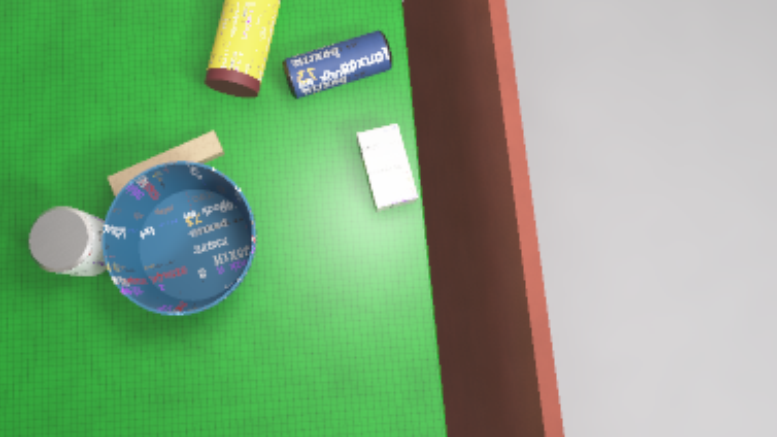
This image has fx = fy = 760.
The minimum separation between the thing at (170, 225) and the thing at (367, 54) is 14.1 cm.
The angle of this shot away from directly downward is 8 degrees.
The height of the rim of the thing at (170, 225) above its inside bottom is 9.6 cm.
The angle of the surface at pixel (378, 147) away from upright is 90 degrees.
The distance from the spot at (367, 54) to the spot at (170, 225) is 32.6 cm.
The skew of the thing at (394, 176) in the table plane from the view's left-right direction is 75 degrees.
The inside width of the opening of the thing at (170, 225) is 16.6 cm.
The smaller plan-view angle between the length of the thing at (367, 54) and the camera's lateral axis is 18 degrees.
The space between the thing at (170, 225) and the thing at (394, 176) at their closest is 14.7 cm.
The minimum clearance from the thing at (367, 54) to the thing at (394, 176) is 6.9 cm.
